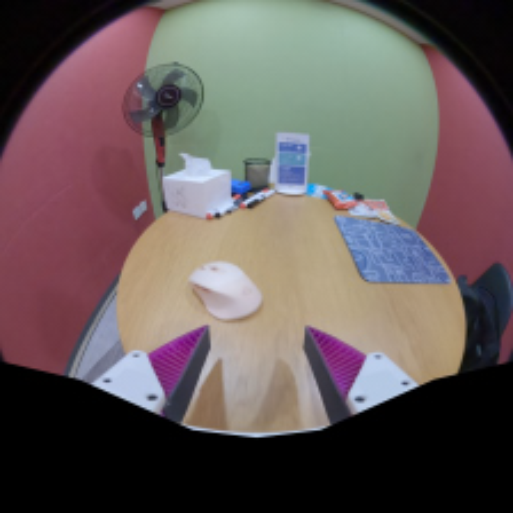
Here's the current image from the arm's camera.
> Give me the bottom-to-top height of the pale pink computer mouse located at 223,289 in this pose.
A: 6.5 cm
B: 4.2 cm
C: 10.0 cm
B
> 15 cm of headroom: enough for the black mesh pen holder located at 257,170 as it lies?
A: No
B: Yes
B
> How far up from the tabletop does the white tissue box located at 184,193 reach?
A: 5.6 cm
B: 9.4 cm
B
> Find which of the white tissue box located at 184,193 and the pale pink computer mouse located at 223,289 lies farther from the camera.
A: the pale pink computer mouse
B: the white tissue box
B
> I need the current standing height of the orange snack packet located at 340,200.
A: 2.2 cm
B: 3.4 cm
B
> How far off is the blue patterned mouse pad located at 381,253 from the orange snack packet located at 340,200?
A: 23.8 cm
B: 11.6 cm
A
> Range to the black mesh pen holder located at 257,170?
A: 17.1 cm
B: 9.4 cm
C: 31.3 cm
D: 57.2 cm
D
